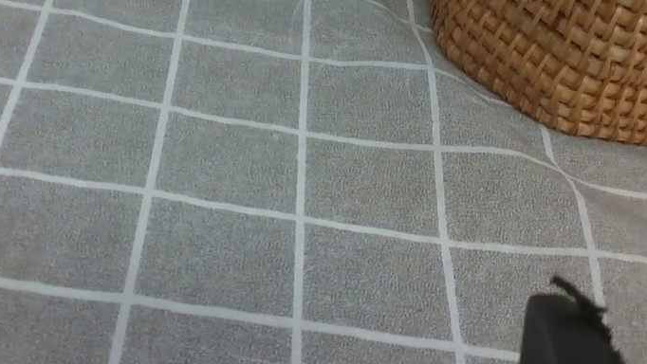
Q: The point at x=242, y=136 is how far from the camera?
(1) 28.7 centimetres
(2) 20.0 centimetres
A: 1
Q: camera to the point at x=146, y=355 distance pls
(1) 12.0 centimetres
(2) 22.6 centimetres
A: 2
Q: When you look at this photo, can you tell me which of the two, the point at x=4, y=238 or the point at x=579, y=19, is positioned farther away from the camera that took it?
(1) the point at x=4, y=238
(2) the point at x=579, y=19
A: 2
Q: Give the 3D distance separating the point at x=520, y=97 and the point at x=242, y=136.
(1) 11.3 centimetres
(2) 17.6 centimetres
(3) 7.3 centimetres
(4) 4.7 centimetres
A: 1
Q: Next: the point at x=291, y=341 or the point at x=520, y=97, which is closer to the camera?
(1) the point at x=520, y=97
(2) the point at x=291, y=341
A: 2
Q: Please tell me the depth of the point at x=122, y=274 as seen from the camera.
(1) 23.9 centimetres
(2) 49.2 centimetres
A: 1
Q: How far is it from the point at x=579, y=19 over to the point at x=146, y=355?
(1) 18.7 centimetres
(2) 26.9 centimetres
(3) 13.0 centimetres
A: 1
